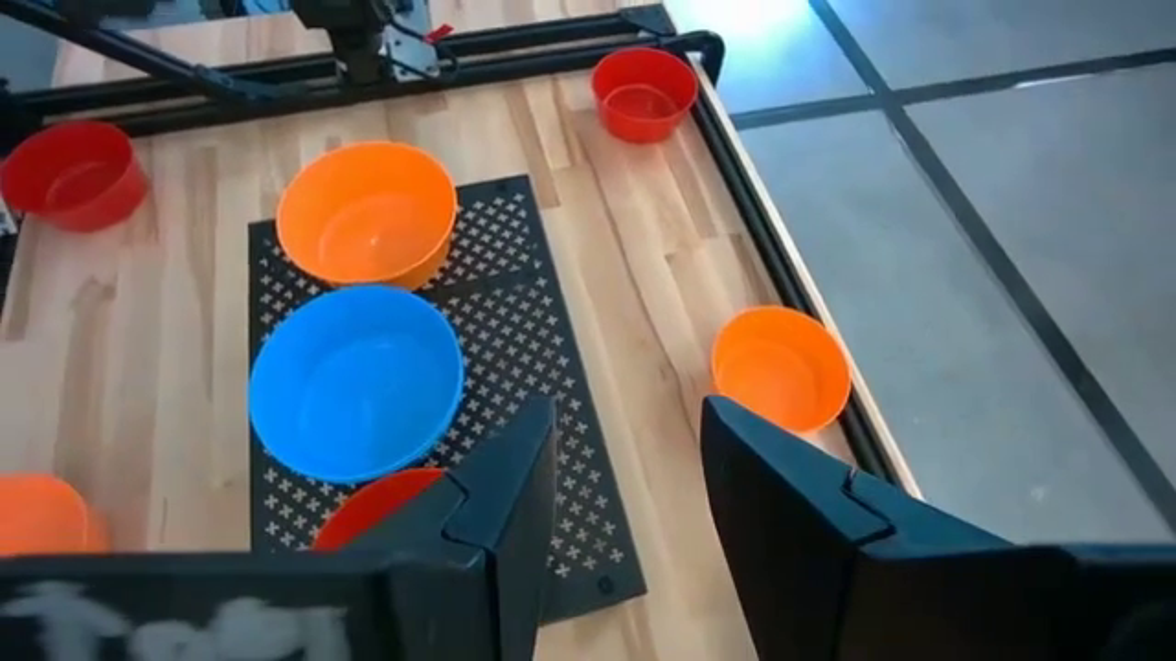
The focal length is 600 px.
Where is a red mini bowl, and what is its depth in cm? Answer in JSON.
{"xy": [644, 81], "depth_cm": 72.0}
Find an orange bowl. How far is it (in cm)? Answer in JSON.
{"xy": [370, 201], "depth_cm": 44.5}
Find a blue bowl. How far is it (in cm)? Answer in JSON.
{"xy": [357, 377], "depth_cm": 38.0}
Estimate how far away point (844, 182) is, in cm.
178.5
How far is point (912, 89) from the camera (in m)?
2.01
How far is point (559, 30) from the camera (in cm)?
75.8
